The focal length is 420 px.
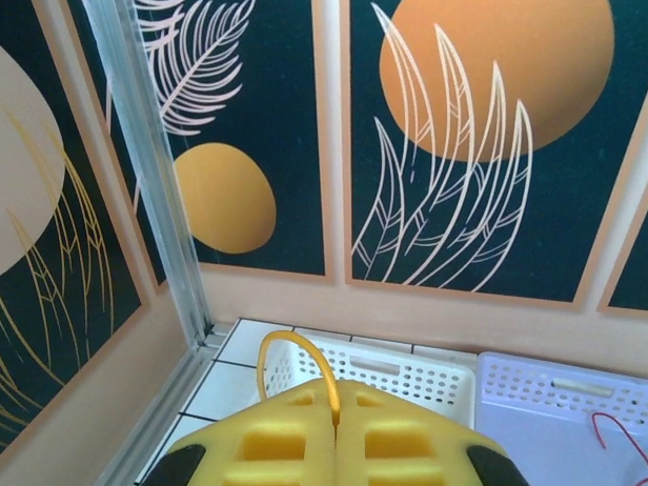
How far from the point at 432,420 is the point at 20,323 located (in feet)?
1.602

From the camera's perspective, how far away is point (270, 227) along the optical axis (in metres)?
0.619

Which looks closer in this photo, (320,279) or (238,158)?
(238,158)

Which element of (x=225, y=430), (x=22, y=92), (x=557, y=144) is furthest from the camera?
(x=557, y=144)

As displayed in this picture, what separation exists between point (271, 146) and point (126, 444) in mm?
433

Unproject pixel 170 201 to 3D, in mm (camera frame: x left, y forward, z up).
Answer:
(227, 617, 62)

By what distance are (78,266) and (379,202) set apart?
14.96 inches

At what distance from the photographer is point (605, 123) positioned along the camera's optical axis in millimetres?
441

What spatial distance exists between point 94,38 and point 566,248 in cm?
62.7

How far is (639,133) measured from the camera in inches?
17.26

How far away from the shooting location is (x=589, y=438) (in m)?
0.506

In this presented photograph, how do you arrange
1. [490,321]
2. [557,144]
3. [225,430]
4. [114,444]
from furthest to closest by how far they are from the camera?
[490,321] → [114,444] → [557,144] → [225,430]

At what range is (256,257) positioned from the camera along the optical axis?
2.148 feet

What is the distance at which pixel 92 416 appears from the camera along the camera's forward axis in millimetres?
520

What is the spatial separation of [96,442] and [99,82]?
447 mm

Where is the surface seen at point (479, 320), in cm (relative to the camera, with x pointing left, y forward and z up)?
(-23.1, 61.3, -11.5)

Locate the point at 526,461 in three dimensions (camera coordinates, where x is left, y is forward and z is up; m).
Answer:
(-0.242, 0.486, -0.260)

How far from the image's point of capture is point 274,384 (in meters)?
0.560

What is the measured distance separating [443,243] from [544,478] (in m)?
0.301

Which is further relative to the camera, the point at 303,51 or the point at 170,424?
the point at 170,424

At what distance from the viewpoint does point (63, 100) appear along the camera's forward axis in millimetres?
453

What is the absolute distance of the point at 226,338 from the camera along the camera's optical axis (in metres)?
0.689
